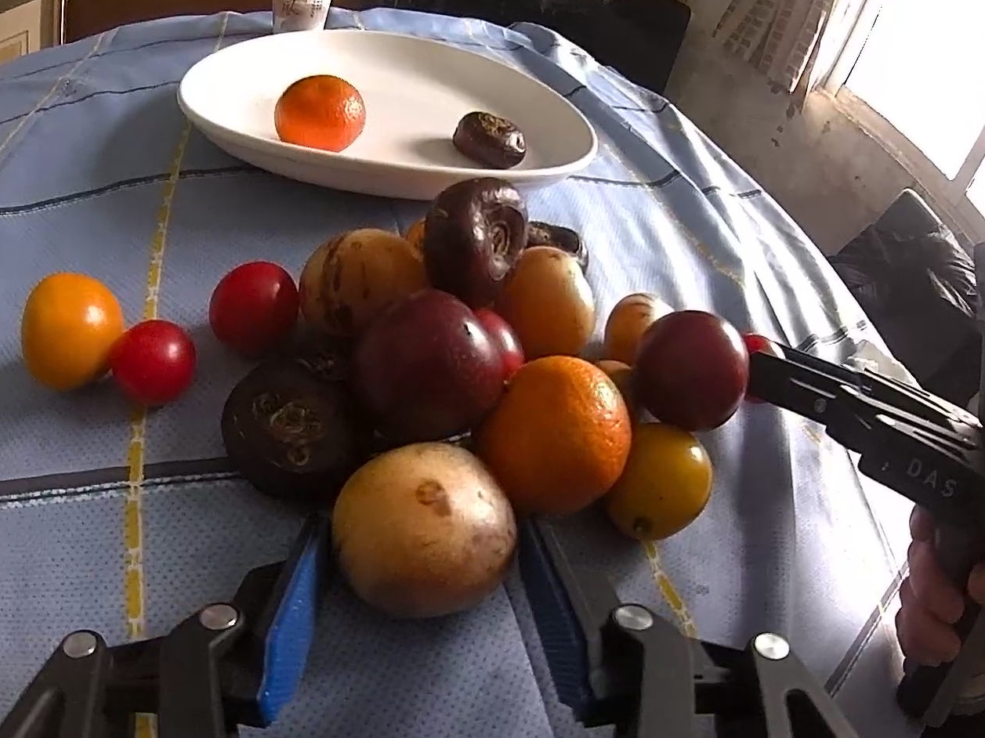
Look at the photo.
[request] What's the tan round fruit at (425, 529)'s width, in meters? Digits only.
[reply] 0.042
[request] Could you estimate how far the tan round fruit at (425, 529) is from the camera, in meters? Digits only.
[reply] 0.100
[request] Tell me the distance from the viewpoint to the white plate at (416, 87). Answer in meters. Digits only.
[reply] 0.312
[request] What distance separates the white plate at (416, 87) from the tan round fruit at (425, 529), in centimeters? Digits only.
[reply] 34.5
